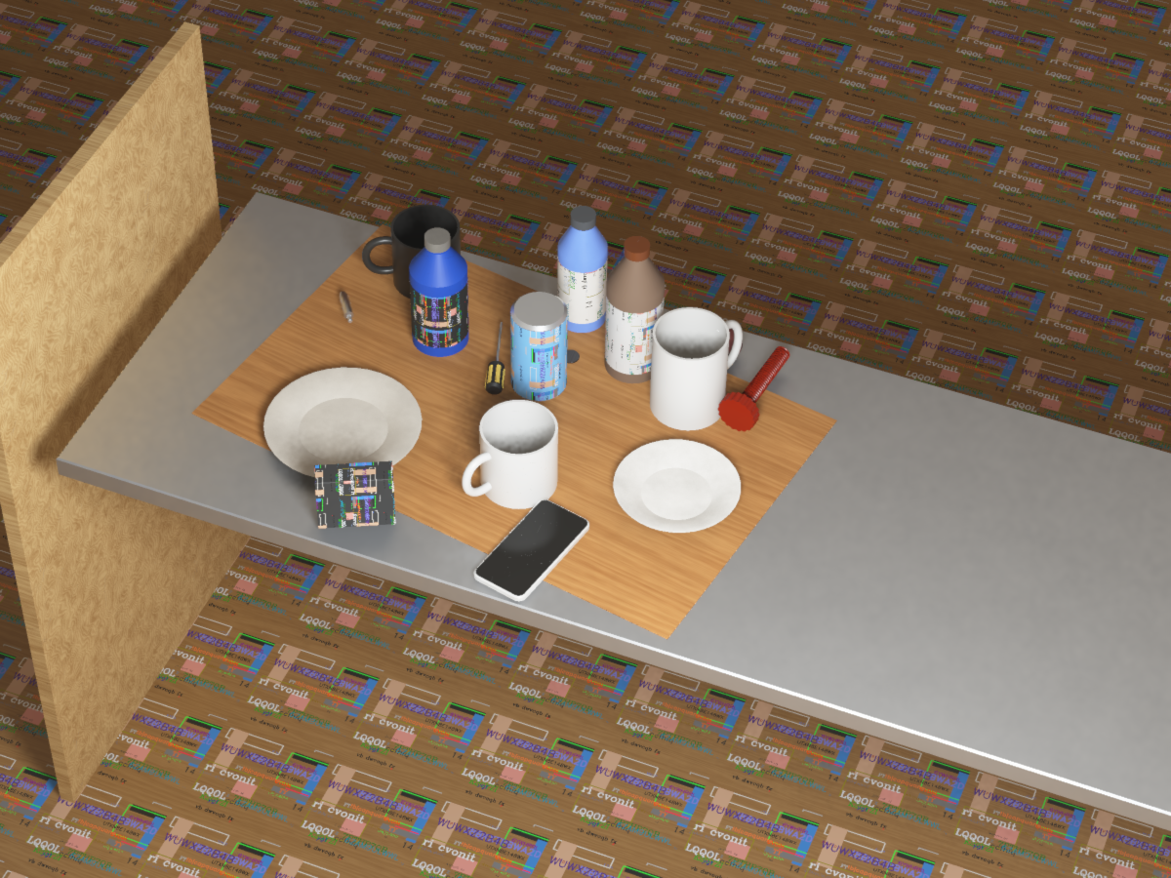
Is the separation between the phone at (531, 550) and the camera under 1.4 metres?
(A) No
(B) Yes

A

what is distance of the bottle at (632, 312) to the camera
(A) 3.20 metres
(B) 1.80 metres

A

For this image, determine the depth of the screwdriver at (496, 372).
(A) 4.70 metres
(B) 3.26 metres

B

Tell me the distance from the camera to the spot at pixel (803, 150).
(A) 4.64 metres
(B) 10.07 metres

A

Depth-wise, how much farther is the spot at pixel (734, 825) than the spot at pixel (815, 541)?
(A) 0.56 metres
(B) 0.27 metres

A

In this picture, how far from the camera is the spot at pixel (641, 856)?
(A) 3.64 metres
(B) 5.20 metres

A

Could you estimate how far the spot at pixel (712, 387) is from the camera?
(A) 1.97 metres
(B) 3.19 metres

B

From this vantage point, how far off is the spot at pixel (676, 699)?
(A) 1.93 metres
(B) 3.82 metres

B

